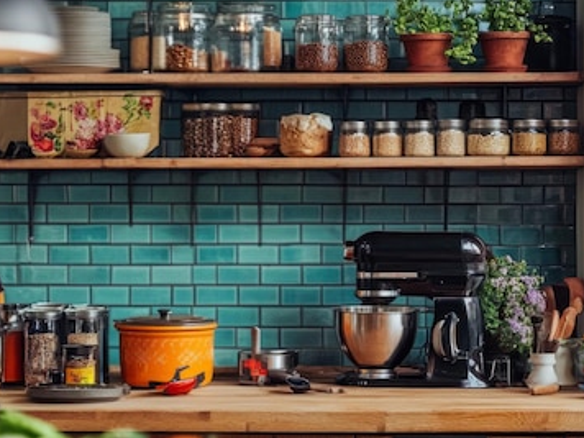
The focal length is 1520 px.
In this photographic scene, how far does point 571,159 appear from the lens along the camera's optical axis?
207 inches

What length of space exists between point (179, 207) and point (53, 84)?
2.09ft

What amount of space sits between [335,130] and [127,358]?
1.16 metres

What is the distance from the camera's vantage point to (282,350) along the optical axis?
5.28 m

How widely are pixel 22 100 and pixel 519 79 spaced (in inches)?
67.8

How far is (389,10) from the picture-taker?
5466mm

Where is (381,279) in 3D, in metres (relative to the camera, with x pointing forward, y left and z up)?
(5.08, -0.30, -0.20)

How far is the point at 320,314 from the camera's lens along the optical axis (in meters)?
5.47

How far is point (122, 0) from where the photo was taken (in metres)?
5.44

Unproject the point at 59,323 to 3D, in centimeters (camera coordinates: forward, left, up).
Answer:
(498, 77, -35)

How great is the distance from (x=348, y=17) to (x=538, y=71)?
0.69m

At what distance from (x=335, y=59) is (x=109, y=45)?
2.59 ft

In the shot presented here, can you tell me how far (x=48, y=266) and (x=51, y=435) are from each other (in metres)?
2.63

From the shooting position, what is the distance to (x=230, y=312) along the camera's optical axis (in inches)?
215

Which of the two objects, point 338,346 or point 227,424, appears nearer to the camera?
point 227,424

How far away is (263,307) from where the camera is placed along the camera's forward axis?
5.47m

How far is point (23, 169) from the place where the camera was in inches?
212

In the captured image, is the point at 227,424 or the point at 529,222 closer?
the point at 227,424

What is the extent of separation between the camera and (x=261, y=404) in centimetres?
463

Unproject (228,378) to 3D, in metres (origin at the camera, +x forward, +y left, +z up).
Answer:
(5.33, 0.22, -0.56)
